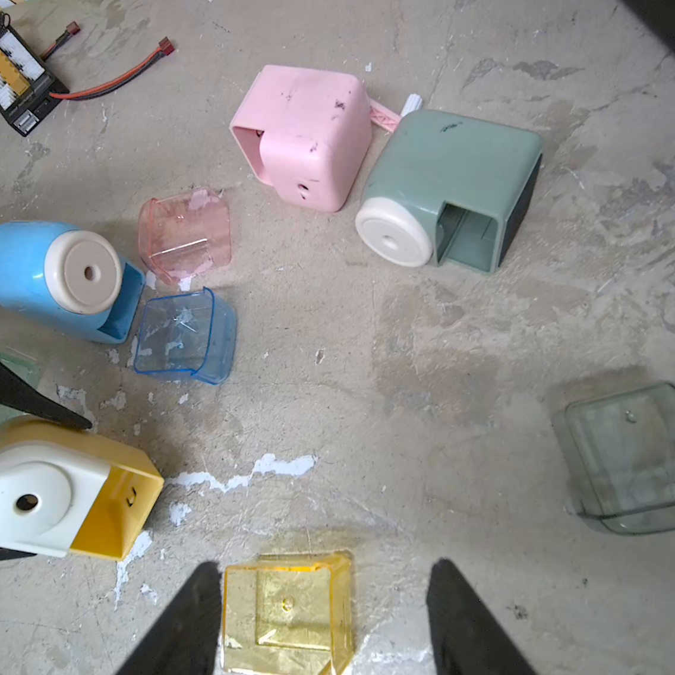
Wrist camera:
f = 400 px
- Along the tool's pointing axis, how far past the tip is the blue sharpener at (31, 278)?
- Still 16.8 cm.
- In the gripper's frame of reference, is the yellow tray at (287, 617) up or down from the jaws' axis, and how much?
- In the end effector's frame, the vertical correction needed to align with the yellow tray at (287, 617) is 12.9 cm down.
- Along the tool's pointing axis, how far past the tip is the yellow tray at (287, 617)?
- Still 7.4 cm.
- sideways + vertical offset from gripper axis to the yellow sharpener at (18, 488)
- Go 14.0 cm to the left and 4.5 cm down.
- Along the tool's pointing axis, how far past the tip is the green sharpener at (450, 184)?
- Still 15.3 cm.
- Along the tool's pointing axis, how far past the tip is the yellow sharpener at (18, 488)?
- Still 7.5 cm.
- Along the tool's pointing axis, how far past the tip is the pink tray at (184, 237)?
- Still 26.2 cm.
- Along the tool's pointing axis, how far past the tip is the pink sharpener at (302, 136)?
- Still 20.8 cm.
